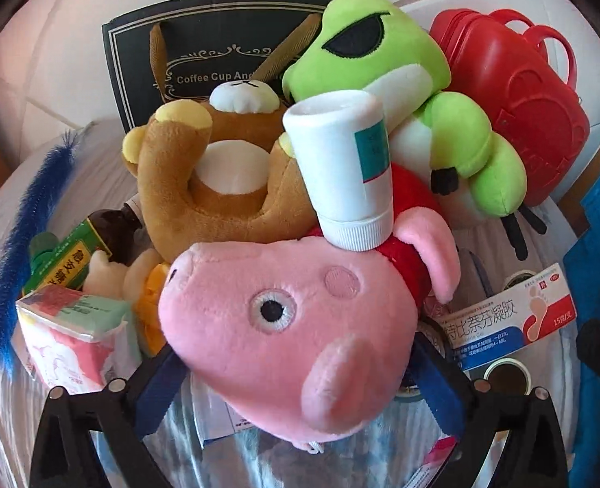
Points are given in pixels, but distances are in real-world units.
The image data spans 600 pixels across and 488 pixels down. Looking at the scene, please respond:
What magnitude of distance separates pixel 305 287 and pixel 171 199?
0.244 feet

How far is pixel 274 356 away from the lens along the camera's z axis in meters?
0.071

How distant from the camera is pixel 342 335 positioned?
0.245ft

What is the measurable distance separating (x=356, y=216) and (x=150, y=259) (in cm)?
12.8

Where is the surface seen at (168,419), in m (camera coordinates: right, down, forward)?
(-0.085, 0.111, 0.115)

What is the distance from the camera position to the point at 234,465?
0.105m

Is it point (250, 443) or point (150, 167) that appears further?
point (250, 443)

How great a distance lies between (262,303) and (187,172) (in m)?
0.071

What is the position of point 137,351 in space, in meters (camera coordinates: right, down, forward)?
(-0.092, 0.059, 0.110)

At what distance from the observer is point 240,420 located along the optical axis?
0.344 feet

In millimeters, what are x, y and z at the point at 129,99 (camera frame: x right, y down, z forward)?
(-178, -157, 187)

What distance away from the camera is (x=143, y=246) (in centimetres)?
16.9

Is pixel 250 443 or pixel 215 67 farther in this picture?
pixel 215 67

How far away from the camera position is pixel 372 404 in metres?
0.074

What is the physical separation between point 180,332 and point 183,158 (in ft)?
0.240

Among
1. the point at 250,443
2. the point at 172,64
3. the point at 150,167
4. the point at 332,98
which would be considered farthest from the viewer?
the point at 172,64

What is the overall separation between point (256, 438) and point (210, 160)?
0.163 m

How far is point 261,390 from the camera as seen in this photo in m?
0.069

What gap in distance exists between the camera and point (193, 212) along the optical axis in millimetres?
109

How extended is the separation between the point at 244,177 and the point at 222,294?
6.5 cm

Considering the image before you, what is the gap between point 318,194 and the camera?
88mm

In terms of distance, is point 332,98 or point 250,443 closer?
point 332,98

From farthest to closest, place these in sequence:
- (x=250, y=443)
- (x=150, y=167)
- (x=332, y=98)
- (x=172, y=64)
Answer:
(x=172, y=64)
(x=250, y=443)
(x=150, y=167)
(x=332, y=98)
